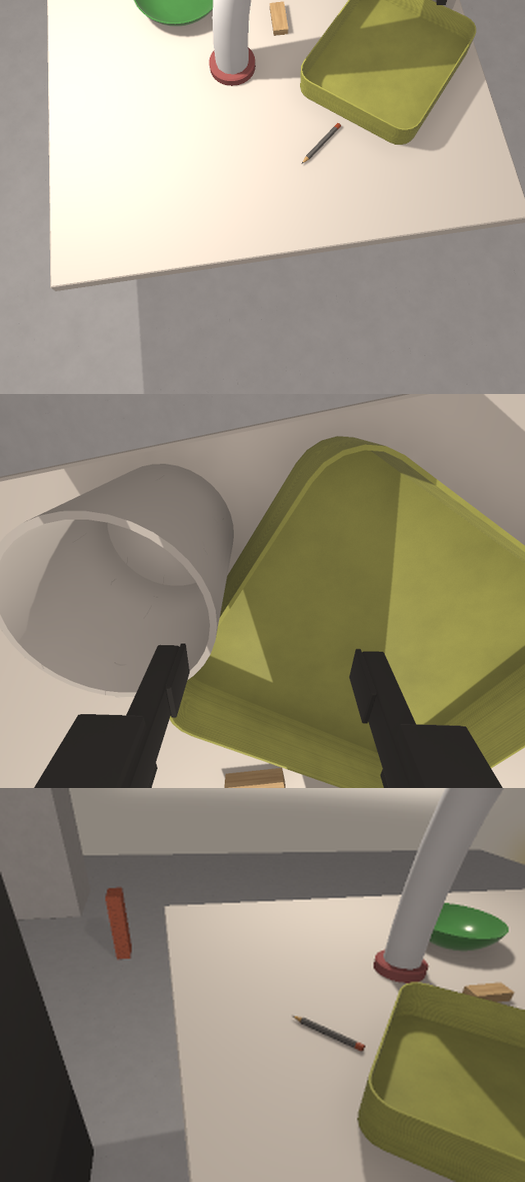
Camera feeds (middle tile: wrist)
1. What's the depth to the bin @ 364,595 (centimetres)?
It's roughly 25.3 centimetres from the lens.
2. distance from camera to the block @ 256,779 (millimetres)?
Around 367 millimetres.
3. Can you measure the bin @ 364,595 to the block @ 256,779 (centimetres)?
Roughly 25.9 centimetres.
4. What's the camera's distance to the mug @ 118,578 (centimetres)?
Approximately 21.9 centimetres.
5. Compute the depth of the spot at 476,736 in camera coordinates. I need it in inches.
Looks like 11.8 inches.
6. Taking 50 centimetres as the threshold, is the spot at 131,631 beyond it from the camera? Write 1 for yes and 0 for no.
0
